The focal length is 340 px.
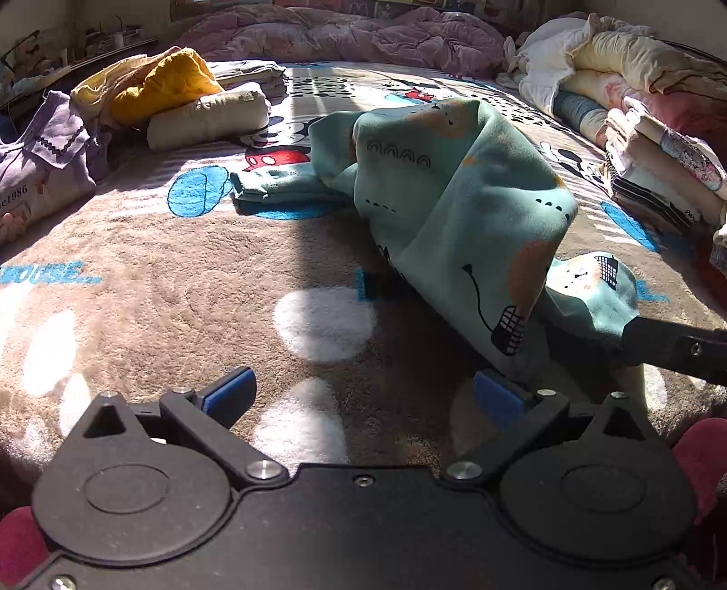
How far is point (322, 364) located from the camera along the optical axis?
0.21 metres

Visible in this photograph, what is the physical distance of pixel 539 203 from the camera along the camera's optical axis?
0.18 meters

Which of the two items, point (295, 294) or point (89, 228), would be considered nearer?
point (295, 294)

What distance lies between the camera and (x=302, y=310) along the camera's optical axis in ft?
0.79

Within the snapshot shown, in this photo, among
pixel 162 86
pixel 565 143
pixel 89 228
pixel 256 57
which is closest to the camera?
pixel 89 228

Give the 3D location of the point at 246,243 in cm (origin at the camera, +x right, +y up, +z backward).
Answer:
(-10.5, 4.3, -28.3)

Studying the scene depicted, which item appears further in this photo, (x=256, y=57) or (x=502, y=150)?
(x=256, y=57)

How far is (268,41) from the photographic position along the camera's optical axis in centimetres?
110.1

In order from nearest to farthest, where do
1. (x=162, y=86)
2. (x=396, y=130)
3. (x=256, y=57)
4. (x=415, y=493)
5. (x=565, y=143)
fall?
(x=415, y=493), (x=396, y=130), (x=162, y=86), (x=565, y=143), (x=256, y=57)

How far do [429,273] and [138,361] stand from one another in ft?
0.68

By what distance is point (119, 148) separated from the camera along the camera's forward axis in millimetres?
425

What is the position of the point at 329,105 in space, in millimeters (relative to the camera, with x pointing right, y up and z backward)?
(-72, 375, -606)

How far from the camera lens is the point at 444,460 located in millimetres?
177

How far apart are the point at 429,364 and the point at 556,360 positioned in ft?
0.35

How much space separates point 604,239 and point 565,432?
0.39 metres

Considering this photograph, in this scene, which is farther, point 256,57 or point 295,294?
point 256,57

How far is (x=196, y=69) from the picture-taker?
16.25 inches

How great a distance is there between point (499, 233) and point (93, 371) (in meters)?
0.28

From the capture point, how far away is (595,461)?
53 millimetres

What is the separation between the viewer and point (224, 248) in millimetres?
278

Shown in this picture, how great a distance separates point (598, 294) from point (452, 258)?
139 mm

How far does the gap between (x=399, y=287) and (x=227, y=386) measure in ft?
0.57

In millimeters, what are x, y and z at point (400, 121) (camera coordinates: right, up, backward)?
(25, 122, -221)
